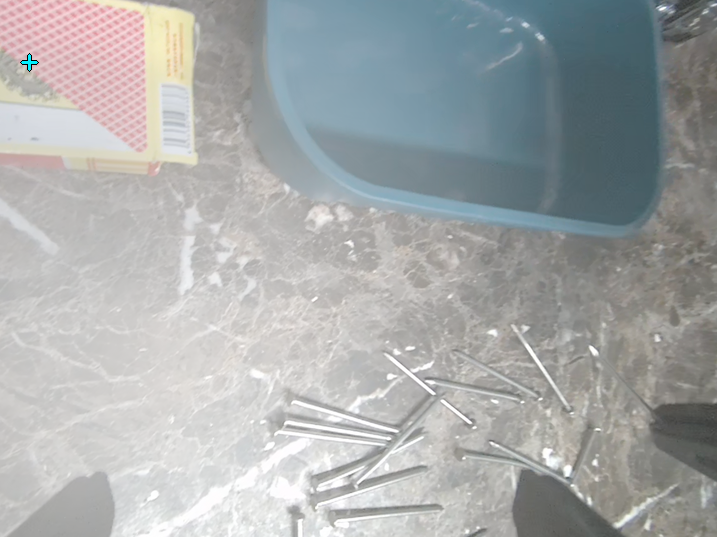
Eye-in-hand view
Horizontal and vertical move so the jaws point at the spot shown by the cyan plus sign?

Shift it 10.9 cm to the left and 7.8 cm up.

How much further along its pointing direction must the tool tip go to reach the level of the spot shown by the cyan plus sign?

The spot shown by the cyan plus sign: 11.3 cm.

